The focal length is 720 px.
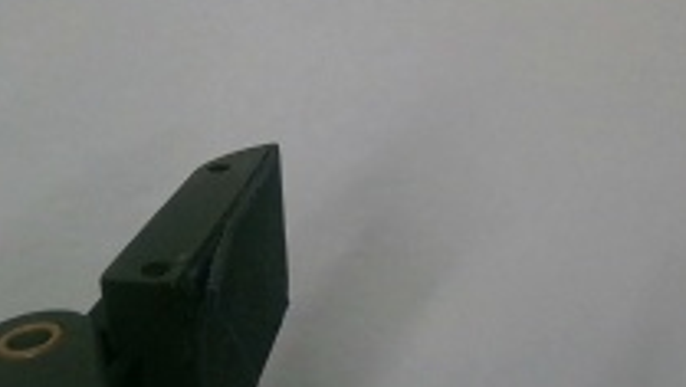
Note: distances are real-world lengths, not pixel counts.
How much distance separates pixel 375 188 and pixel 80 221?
60 millimetres

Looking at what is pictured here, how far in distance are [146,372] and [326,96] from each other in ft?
0.335

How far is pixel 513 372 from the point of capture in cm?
14.7

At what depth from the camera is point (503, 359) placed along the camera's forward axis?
5.82 inches

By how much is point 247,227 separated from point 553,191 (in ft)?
0.333

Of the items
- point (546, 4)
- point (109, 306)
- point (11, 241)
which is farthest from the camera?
point (546, 4)

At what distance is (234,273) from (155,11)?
103 mm

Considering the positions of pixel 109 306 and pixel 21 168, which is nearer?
pixel 109 306

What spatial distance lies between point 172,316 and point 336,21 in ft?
0.388

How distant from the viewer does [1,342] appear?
0.072 m

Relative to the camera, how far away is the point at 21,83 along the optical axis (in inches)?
6.04

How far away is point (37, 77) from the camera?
155 millimetres

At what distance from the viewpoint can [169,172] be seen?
0.497 feet

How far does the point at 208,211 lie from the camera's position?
84 millimetres

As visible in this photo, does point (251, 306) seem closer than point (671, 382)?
Yes

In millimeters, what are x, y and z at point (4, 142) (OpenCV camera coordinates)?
(-65, -10, 148)

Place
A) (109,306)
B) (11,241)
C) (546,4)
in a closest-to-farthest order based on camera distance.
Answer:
(109,306) → (11,241) → (546,4)

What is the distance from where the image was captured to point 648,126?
18.1cm

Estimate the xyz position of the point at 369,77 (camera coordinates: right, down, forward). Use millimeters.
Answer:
(7, -28, 170)

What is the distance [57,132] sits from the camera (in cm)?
15.1

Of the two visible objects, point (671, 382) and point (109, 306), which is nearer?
point (109, 306)

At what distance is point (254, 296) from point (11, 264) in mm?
70

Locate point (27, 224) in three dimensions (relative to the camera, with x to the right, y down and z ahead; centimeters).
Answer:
(-5.9, 0.6, 14.2)
